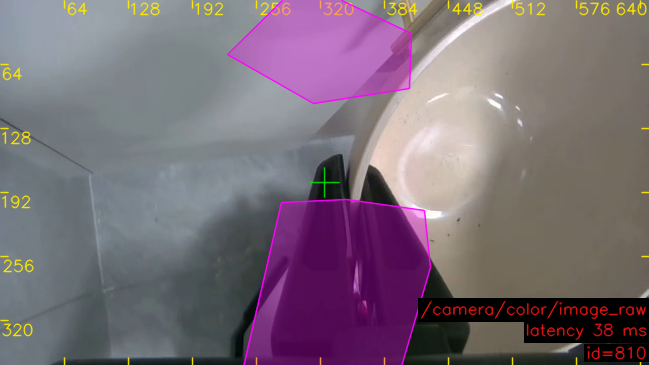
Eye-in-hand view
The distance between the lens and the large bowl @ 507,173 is 0.196 meters.
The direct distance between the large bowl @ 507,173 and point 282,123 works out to 0.343 meters.
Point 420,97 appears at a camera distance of 0.162 meters.
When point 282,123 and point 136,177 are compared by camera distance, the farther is point 136,177.
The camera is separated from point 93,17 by 0.194 meters.
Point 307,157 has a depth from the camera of 0.829 meters.
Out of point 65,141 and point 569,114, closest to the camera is point 569,114.
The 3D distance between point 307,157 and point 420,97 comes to 0.673 meters.
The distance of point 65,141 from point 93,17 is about 0.260 meters.
